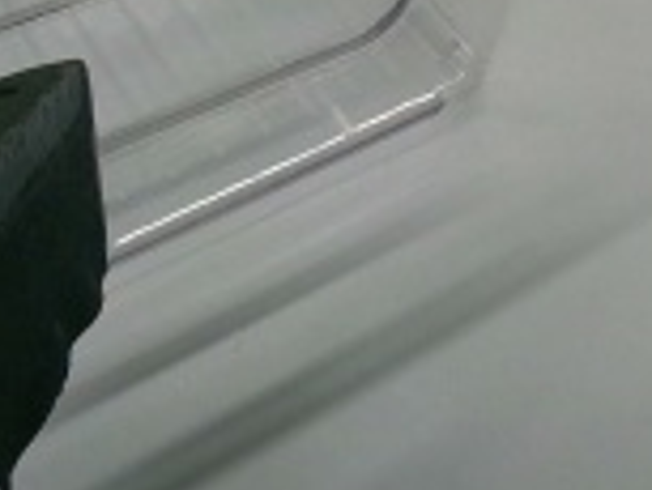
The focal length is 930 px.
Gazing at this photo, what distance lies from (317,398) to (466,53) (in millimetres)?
84

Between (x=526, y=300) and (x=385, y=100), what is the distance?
0.051 metres

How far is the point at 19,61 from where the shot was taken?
0.185 meters

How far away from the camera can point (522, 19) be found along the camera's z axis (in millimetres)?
207

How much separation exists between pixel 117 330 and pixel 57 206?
7.2cm

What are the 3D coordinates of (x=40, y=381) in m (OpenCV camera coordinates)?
(-0.026, 0.012, 0.088)

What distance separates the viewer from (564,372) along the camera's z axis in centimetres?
16.5

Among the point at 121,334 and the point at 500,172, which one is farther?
the point at 500,172

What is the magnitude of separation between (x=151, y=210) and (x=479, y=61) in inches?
3.08

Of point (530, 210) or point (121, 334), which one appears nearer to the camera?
point (121, 334)

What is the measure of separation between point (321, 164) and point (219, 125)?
22mm

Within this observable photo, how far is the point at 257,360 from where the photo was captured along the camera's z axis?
160mm

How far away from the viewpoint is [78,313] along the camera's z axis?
9.7 centimetres

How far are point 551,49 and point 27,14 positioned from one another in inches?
5.13

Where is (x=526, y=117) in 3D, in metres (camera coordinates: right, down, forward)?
(0.042, -0.027, 0.193)

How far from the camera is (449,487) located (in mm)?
153

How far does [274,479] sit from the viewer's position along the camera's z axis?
0.494ft

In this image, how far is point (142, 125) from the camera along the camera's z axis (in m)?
0.181

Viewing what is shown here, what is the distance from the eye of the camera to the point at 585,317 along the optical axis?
0.171m

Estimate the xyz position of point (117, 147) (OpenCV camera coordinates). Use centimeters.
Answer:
(-4.0, -1.9, 17.7)
